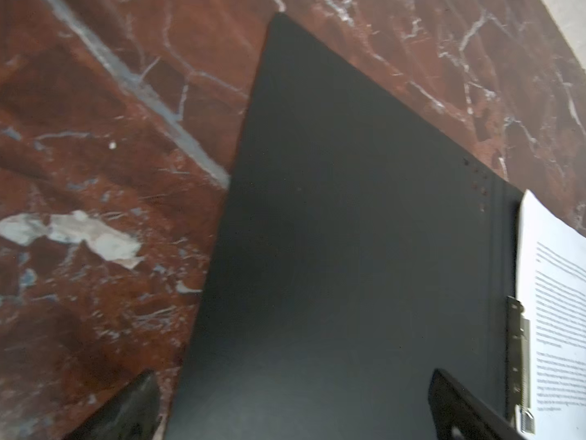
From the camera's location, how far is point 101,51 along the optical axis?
11.6 cm

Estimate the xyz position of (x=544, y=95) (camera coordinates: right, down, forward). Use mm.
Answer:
(317, -146, 351)

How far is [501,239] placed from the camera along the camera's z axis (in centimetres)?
25.2

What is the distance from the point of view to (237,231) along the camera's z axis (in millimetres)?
133

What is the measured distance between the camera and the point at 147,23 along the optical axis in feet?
0.415

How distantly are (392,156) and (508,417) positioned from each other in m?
0.221

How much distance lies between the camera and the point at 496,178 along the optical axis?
26.1 centimetres

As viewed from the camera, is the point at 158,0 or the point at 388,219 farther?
the point at 388,219

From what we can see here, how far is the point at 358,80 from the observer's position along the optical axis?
188mm

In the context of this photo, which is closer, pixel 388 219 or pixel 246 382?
pixel 246 382

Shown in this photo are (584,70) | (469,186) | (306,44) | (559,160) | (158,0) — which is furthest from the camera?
(584,70)

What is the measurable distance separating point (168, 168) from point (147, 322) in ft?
0.201

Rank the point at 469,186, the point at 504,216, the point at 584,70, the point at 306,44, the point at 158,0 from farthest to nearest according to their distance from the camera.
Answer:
the point at 584,70 → the point at 504,216 → the point at 469,186 → the point at 306,44 → the point at 158,0

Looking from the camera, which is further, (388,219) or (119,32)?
(388,219)

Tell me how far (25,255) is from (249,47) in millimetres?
132

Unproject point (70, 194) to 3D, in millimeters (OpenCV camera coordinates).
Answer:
(-84, -9, 104)

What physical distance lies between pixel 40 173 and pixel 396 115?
8.00 inches

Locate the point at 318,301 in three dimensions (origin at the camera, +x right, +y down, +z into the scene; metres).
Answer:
(0.014, 0.042, 0.150)

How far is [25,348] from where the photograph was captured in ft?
0.301

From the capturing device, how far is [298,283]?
145mm

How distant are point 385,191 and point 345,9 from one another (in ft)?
0.394

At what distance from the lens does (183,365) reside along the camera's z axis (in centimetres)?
11.3

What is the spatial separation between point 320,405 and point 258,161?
0.403 ft
